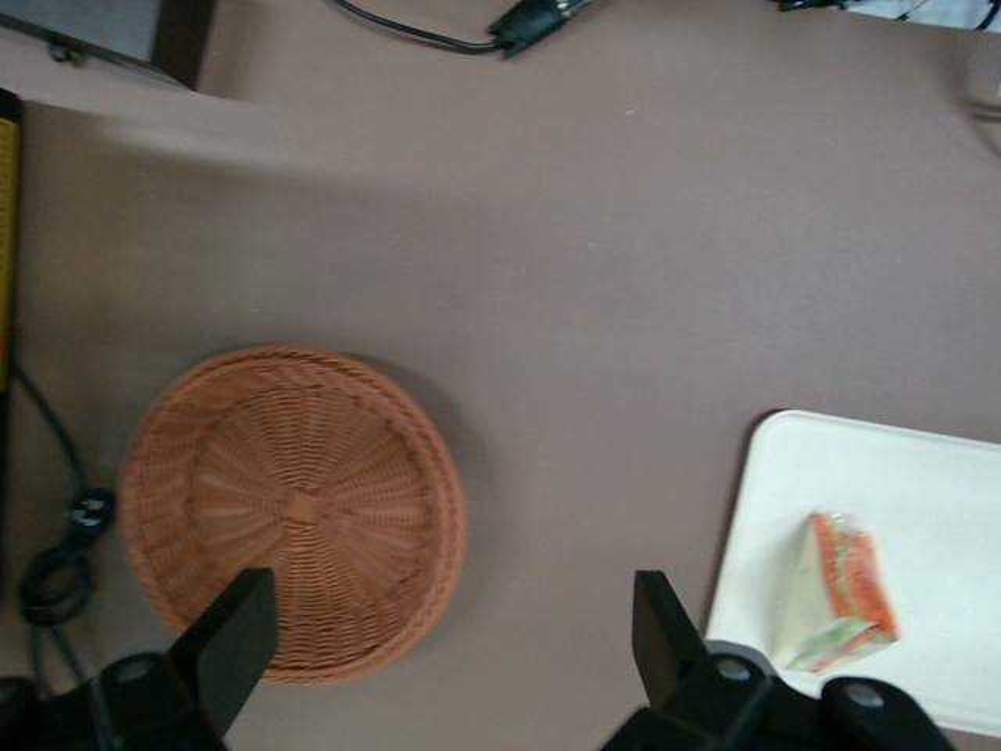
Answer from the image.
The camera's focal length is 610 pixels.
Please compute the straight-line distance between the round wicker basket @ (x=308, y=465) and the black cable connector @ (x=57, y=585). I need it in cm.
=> 28.1
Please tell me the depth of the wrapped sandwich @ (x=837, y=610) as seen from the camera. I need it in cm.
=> 45.4
